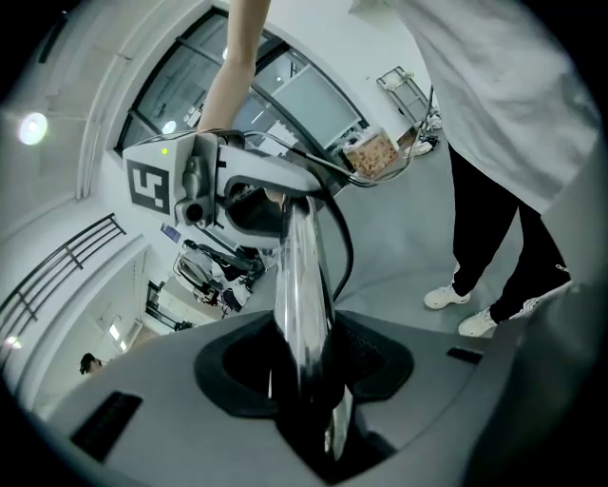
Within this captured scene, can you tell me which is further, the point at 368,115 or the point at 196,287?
the point at 196,287

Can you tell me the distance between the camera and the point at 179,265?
237.2cm

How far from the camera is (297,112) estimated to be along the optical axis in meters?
1.90

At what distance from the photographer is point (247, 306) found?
241.0 cm

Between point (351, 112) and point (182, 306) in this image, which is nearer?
point (351, 112)

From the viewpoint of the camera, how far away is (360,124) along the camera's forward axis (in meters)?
2.10

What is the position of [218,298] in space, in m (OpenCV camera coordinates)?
(-1.963, 1.329, 2.957)

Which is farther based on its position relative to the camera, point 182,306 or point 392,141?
point 182,306

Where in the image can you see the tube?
(302, 305)

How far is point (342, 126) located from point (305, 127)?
665mm

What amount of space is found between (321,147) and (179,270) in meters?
3.55

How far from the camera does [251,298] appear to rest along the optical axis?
8.272 ft

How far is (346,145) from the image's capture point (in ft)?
7.15

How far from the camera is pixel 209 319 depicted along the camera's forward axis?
304.0 centimetres

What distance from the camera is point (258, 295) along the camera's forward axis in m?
2.37

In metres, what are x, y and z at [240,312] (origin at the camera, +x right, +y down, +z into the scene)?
(-1.172, 1.360, 2.468)

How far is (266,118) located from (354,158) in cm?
155.7

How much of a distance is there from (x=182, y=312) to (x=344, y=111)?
570.7cm
